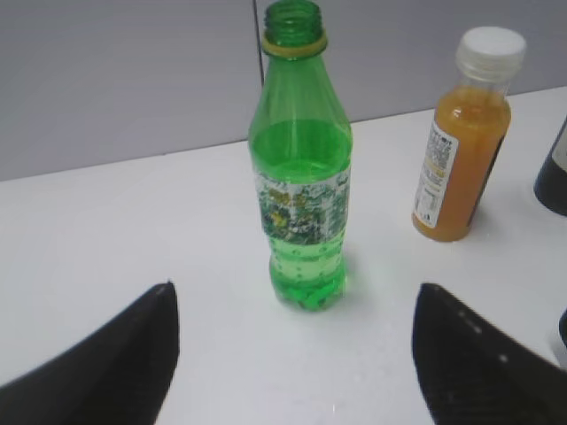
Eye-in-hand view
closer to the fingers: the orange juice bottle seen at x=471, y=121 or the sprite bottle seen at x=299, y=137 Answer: The sprite bottle
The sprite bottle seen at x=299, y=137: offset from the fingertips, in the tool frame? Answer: Right 4 mm; up 23 mm; forward 125 mm
